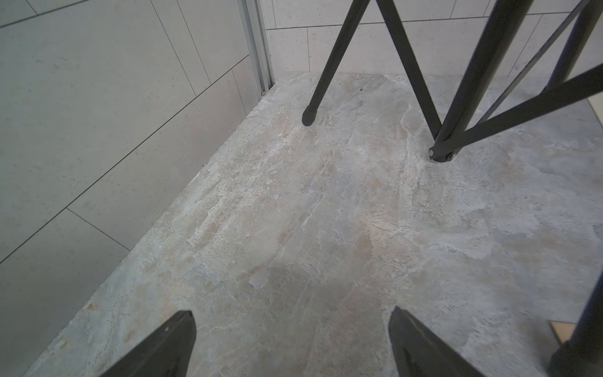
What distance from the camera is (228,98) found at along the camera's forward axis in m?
0.36

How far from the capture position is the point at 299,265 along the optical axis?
181 mm

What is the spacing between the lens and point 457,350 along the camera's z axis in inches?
5.22

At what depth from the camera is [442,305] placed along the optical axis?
14.8 centimetres

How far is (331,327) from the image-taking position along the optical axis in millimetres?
150

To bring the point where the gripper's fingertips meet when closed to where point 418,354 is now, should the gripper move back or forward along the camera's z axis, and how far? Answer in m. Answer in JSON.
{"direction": "back", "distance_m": 0.024}

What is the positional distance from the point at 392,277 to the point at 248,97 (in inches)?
14.57

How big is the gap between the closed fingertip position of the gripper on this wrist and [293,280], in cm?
8.0

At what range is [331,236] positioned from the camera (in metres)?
0.19

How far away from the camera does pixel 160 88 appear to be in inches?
10.36

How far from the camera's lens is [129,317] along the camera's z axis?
0.18 meters

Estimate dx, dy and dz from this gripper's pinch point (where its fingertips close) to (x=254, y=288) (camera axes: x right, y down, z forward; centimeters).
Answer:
(-3.2, 2.0, 8.0)

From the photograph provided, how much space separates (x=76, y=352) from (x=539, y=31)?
2.046 feet

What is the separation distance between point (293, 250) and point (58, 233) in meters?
0.23

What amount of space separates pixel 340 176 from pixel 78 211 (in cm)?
27.6

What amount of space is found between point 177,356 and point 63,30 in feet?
0.88

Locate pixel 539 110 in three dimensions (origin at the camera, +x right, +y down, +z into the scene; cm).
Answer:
(14.4, -4.9, 12.3)

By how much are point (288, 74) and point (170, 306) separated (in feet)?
1.38

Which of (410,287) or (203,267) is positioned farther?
(203,267)

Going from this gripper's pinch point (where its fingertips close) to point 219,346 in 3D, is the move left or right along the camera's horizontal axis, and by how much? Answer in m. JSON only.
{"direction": "left", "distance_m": 0.054}

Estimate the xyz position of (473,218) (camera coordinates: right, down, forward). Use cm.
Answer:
(15.8, 1.6, 18.3)

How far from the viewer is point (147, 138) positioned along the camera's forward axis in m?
0.26

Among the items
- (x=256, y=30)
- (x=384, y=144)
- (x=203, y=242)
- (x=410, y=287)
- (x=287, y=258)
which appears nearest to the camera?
(x=410, y=287)

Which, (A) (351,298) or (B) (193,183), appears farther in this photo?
(B) (193,183)

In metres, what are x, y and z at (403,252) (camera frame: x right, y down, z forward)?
(0.092, 0.042, 0.174)

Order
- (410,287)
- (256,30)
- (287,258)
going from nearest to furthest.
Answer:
1. (410,287)
2. (287,258)
3. (256,30)
